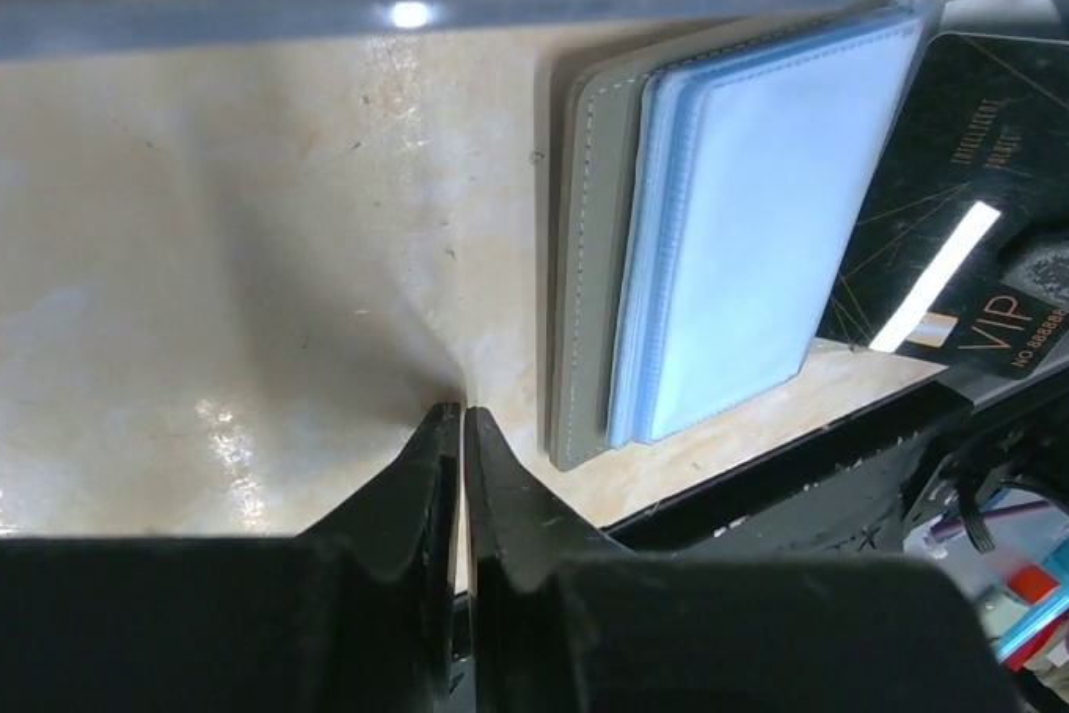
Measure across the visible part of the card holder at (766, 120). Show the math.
Physical size: about 9.7 cm
Opposite edges: (654, 441), (791, 40)
Size in the image = sqrt((791 - 654)^2 + (441 - 40)^2) = 424 px
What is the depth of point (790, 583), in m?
0.032
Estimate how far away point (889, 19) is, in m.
0.128
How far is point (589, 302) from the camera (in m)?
0.142
